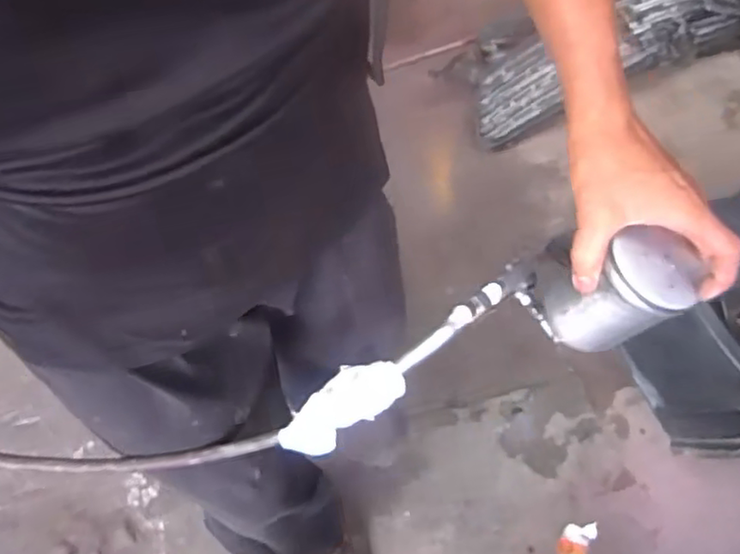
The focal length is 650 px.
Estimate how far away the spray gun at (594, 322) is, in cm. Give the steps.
Edges: (279, 431), (709, 273)
Physical size ~ 38.8 cm
Size in pixels = sqrt((709 - 279)**2 + (431 - 273)**2) = 458 px
Depth = focal length * physical size / size in pixels = 650 * 38.8 / 458 = 55.1 cm
